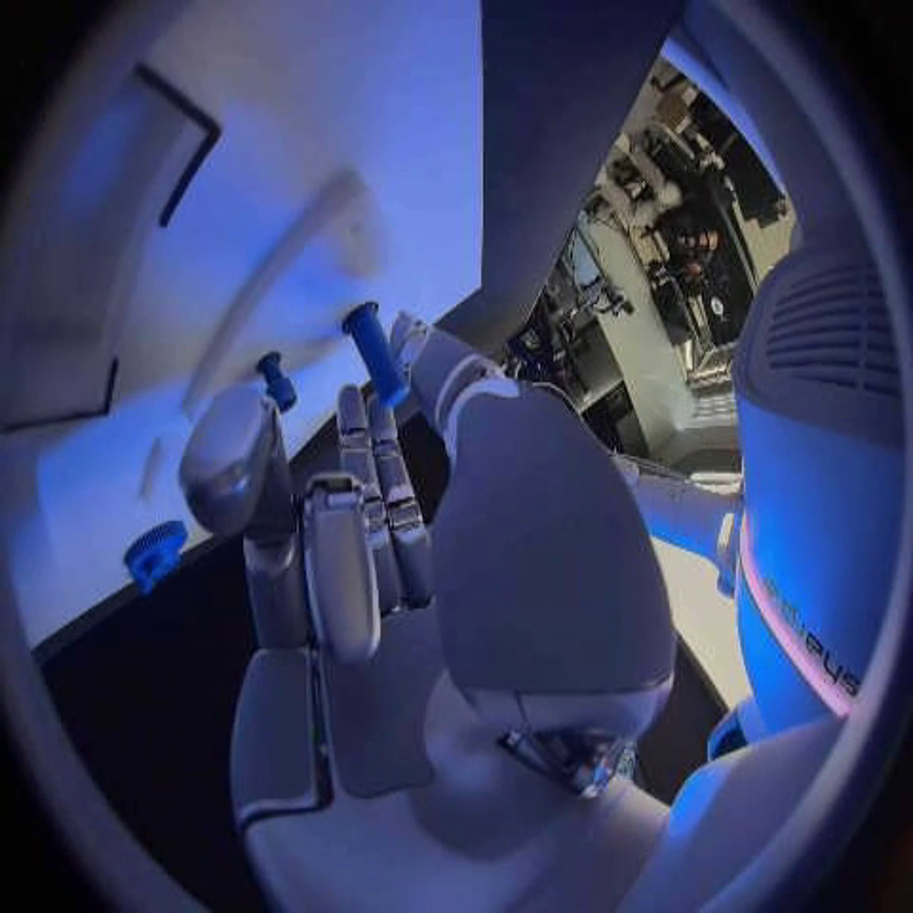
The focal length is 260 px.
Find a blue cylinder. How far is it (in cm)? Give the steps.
Location: (362, 324)
Opposite edges: (356, 310), (401, 400)
Size in pixels = √((401 − 356)² + (400 − 310)²) = 101 px
Physical size ≈ 4.4 cm
Distance = focal length × physical size / size in pixels = 260 × 4.4 / 101 = 11.3 cm
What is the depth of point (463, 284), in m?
0.188
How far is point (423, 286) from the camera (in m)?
0.150
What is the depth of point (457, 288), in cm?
18.6
